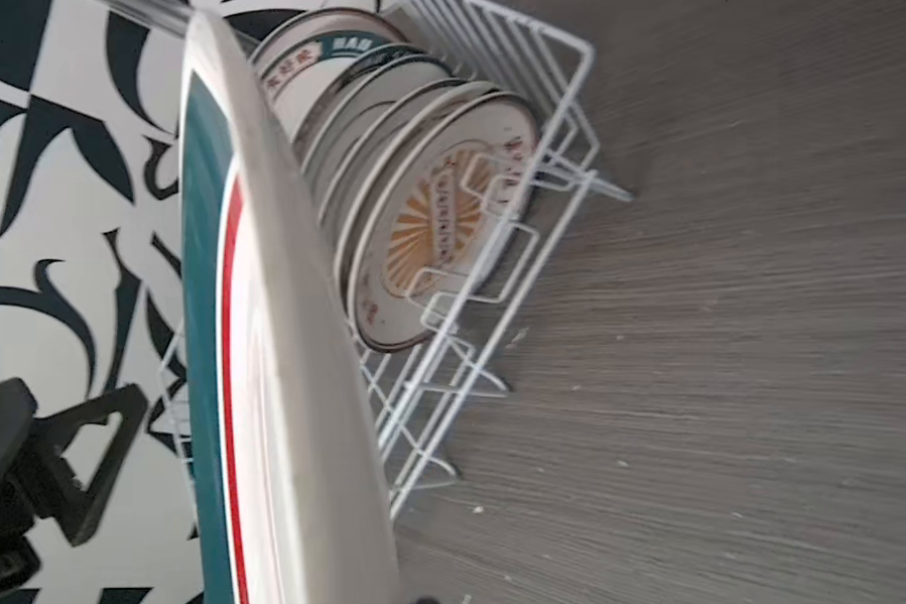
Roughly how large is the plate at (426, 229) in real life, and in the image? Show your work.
Actual size ≈ 16.6 cm
Edge pixels: (374, 348), (497, 92)
Size in pixels = sqrt((497 - 374)^2 + (348 - 92)^2) = 284 px
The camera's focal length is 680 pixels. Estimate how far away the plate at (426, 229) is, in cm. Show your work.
Depth = focal length * actual size / size in pixels = 680 * 16.6 / 284 = 39.7 cm
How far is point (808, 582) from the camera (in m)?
0.314
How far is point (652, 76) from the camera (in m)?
0.444
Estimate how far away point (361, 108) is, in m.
0.435
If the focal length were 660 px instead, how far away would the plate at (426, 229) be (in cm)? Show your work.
Depth = focal length * actual size / size in pixels = 660 * 16.6 / 284 = 38.6 cm
